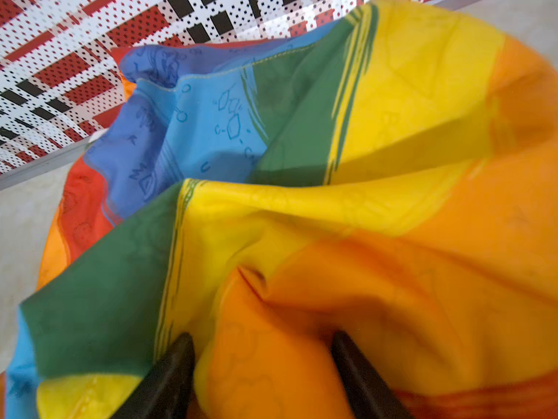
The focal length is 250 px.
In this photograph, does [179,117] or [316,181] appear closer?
[316,181]

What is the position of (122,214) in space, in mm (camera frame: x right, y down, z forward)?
(-80, 3, 122)

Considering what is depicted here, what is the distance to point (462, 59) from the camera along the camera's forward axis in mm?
88

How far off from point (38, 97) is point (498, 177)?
466 mm

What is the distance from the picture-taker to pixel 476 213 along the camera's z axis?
0.071 m

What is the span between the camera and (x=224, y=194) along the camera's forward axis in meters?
0.083

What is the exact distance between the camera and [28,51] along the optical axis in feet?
0.838

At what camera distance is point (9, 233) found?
12.79 inches

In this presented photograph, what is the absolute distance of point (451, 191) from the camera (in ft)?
0.236

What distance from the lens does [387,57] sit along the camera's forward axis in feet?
0.290

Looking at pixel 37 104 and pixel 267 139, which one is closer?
pixel 267 139

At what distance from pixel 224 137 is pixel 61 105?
1.196ft

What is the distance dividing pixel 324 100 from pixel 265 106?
0.030 m

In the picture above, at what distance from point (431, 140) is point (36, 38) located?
14.90 inches

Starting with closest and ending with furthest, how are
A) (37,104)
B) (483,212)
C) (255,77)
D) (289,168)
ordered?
1. (483,212)
2. (289,168)
3. (255,77)
4. (37,104)

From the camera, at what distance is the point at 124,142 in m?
0.127

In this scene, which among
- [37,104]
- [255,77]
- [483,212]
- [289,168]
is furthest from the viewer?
[37,104]

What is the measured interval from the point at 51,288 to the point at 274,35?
31.5 cm

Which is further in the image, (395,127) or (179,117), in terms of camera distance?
(179,117)

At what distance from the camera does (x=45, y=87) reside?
297 mm

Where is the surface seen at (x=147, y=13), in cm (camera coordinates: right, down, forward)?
(-13.8, -19.1, 24.9)

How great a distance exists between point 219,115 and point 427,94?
86 millimetres

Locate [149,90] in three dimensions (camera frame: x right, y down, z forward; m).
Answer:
(-0.071, -0.061, 0.131)
